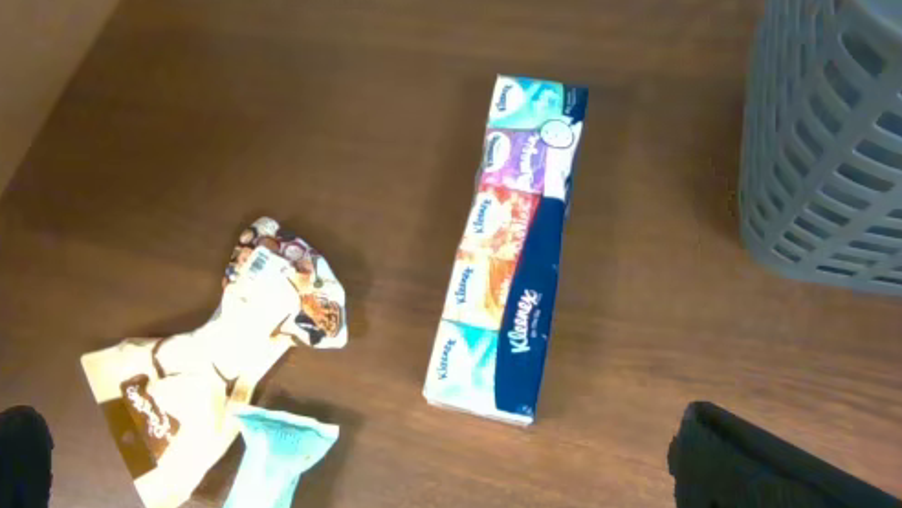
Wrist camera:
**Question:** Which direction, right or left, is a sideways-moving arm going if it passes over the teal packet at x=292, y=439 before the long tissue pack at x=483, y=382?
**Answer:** right

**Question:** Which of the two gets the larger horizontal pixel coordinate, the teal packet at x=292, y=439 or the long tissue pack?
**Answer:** the long tissue pack

